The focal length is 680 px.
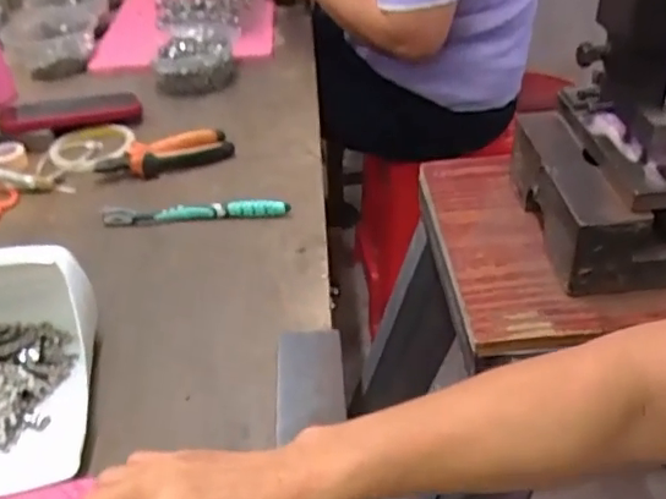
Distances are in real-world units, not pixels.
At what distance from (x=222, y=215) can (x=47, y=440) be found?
285 mm

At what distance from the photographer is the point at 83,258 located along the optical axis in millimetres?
658

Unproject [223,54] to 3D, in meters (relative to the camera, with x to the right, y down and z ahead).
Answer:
(-0.150, -0.268, 0.935)

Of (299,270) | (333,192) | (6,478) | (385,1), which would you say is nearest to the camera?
(6,478)

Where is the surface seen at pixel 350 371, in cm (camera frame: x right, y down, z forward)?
(3.8, 25.8, 144.8)

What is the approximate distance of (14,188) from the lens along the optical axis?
0.740 m

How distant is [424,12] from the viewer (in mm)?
1021

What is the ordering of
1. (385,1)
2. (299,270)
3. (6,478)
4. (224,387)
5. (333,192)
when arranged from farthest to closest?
(333,192)
(385,1)
(299,270)
(224,387)
(6,478)

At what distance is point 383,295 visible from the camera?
1464 mm

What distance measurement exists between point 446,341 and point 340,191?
0.964 m

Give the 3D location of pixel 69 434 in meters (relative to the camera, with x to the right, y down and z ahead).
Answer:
(-0.179, 0.126, 0.464)

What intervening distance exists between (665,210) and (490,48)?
0.633 m

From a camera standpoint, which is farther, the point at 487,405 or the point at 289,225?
the point at 289,225

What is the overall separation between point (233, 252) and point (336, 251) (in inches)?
43.81

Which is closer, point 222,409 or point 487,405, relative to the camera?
point 487,405

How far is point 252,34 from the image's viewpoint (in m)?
1.116

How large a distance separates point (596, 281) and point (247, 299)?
0.307m

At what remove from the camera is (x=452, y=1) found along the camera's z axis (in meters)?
1.027

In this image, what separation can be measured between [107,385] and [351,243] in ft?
4.186

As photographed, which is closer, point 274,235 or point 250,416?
point 250,416

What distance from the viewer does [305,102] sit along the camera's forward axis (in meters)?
0.869

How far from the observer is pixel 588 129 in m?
0.677

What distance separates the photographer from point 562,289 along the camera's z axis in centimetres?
61.7
